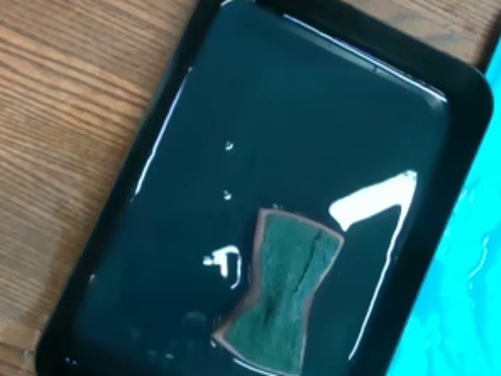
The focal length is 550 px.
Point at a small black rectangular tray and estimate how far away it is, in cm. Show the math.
Location: (297, 166)
Opposite edges: (124, 165), (418, 286)
Size in pixels = √((418 − 124)² + (286 − 165)²) = 318 px
Actual size ≈ 19.4 cm
Distance from the camera = focal length × actual size / size in pixels = 550 × 19.4 / 318 = 33.6 cm
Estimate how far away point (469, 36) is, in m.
0.377
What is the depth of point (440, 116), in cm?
36.4
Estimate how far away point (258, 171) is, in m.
0.348
